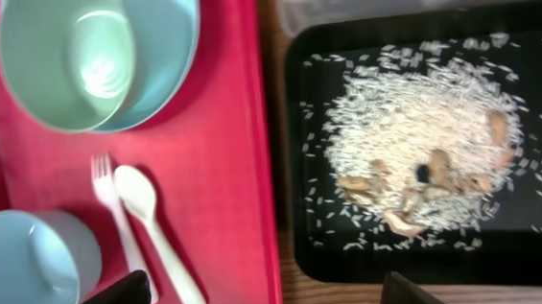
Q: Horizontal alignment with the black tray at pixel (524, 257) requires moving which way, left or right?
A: For the black tray at pixel (524, 257), it's right.
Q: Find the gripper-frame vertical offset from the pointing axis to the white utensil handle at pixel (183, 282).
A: Move 14.6 centimeters down.
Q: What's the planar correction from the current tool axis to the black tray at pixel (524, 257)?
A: The gripper should go 20.3 centimeters to the right and 9.0 centimeters down.
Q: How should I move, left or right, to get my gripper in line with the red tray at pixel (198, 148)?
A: It's left for the red tray at pixel (198, 148).
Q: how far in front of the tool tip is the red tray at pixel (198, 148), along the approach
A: Approx. 19.0 centimeters.
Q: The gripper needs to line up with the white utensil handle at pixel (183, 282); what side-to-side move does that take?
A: Just about 7.8 centimeters to the left.
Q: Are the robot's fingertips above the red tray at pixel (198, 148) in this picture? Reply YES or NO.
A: NO.
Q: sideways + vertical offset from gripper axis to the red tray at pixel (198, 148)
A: The in-plane displacement from the gripper axis to the red tray at pixel (198, 148) amounts to 6.1 centimeters to the left and 2.5 centimeters down.
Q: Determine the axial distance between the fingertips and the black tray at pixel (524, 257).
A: About 12.2 centimeters, forward only.
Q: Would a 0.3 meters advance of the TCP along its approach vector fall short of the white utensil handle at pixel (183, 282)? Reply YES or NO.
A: NO
